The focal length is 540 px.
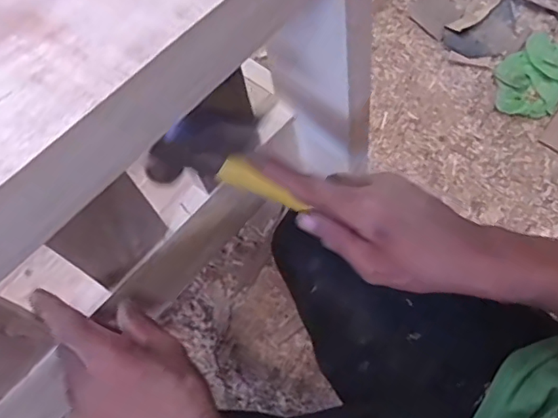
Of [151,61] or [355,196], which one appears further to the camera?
[355,196]

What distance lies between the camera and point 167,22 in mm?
271

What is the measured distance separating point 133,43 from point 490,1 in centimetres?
88.6

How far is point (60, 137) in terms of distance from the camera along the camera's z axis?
0.25 m

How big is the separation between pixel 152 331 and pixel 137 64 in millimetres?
271

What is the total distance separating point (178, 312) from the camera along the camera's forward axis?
3.009 feet

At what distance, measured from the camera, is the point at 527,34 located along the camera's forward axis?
2.979ft

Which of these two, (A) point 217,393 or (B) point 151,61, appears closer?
(B) point 151,61

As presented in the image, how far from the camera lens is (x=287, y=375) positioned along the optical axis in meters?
0.85

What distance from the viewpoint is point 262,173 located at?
39.1 cm

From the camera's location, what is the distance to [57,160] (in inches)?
10.02

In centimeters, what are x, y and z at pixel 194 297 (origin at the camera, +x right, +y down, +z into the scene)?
(-13.0, 14.4, 91.8)

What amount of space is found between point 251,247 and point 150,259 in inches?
16.97

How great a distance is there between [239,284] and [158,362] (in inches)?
18.60

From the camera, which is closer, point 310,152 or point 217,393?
point 310,152

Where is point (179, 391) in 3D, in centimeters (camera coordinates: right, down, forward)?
(-7.2, 13.9, 42.8)

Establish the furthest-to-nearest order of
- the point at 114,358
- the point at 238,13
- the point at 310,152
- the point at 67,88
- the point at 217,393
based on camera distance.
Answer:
1. the point at 217,393
2. the point at 310,152
3. the point at 114,358
4. the point at 238,13
5. the point at 67,88

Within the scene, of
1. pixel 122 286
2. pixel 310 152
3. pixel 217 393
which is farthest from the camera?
pixel 217 393

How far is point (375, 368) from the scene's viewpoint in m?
0.52

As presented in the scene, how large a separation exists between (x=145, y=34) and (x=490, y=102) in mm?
767

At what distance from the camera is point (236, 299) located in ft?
2.94

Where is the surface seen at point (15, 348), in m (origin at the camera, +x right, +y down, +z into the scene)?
(-0.193, 0.106, 0.453)

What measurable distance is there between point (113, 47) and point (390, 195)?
0.670 ft
